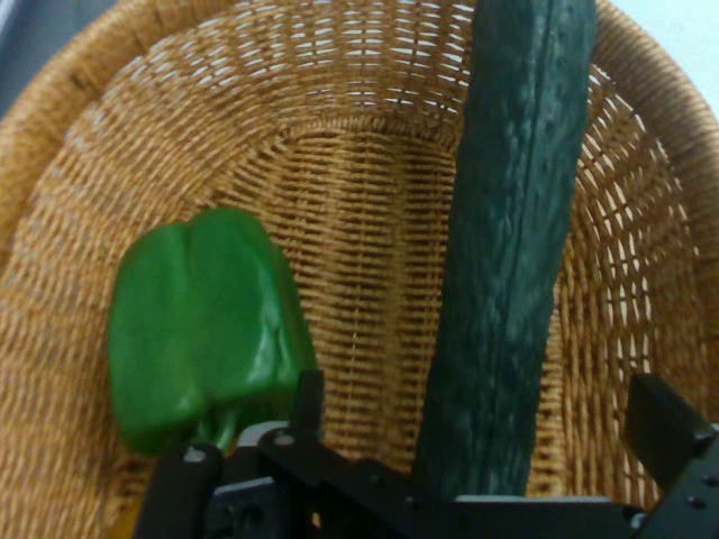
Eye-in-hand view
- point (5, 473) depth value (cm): 24.6
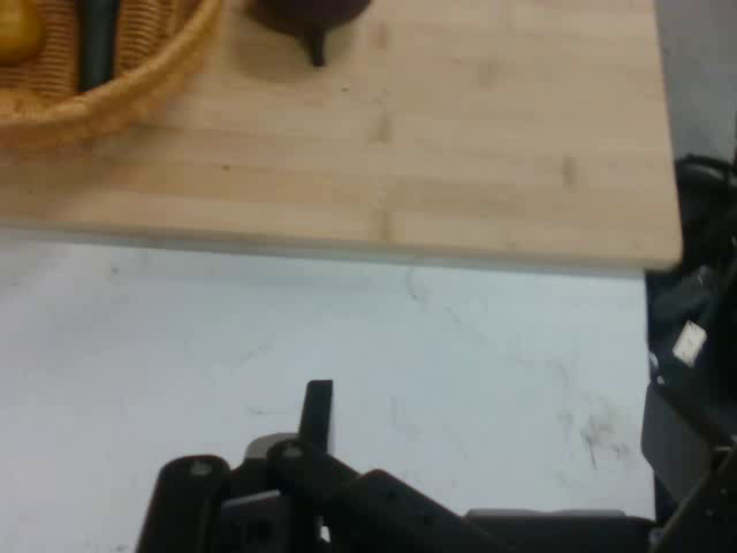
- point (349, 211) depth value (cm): 43.9
